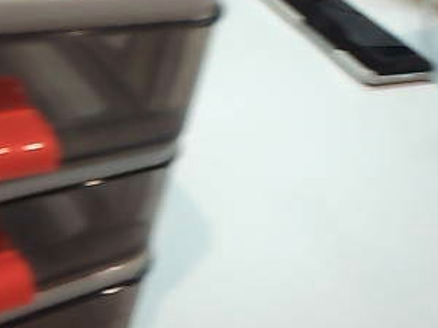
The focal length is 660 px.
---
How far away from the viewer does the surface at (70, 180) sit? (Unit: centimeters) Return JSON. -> {"answer_cm": 17.8}
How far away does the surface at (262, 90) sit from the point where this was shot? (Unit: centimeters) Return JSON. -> {"answer_cm": 44.7}
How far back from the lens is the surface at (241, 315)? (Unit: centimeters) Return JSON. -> {"answer_cm": 28.9}
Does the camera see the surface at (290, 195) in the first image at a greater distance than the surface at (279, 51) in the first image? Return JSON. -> {"answer": false}
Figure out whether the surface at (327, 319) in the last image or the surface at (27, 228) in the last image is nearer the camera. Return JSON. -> {"answer": "surface at (27, 228) in the last image"}
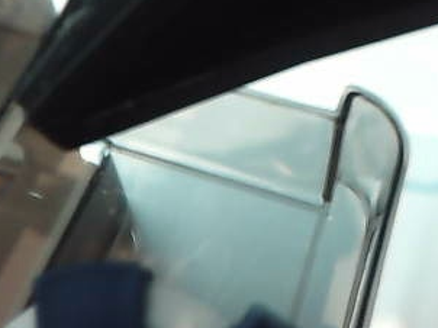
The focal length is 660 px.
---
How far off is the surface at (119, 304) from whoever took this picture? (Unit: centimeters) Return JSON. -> {"answer_cm": 9.6}
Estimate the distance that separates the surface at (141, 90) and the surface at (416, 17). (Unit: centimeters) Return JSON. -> {"answer_cm": 4.3}
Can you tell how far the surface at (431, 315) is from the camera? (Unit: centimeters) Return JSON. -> {"answer_cm": 22.3}
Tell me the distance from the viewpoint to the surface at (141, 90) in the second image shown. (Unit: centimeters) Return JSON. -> {"answer_cm": 9.5}
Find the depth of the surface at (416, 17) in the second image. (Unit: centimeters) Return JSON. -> {"answer_cm": 9.9}
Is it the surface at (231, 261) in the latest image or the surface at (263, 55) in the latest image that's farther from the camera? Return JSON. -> {"answer": "surface at (231, 261) in the latest image"}
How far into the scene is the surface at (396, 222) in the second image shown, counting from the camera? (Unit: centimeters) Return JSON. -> {"answer_cm": 23.9}
